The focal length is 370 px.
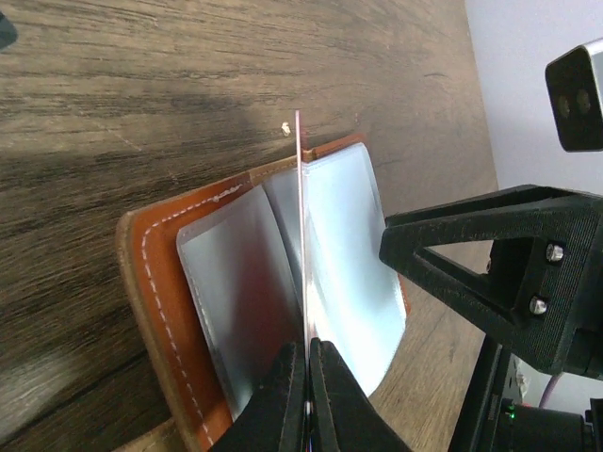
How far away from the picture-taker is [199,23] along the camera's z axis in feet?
0.380

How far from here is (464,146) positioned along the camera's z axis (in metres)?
0.376

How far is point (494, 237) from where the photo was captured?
0.140m

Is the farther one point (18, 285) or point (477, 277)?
point (477, 277)

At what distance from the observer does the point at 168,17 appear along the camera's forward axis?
0.351 ft

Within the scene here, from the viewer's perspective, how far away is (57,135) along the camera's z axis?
0.080 meters

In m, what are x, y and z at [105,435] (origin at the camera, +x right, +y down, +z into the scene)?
(-0.045, 0.046, 0.081)

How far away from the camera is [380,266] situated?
16.7 centimetres

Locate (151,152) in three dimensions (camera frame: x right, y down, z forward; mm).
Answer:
(-41, -21, 98)

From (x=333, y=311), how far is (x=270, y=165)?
5.9 centimetres

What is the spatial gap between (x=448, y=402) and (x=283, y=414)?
24.5cm

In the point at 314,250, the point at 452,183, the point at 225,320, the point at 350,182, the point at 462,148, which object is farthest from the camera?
the point at 462,148

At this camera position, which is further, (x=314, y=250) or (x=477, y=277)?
(x=477, y=277)

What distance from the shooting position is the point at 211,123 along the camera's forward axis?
11.5cm

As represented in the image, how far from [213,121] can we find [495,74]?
1.708 feet

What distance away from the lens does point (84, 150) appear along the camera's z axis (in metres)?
0.084

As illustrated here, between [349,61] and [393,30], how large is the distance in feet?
0.276

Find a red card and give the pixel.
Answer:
(301, 235)
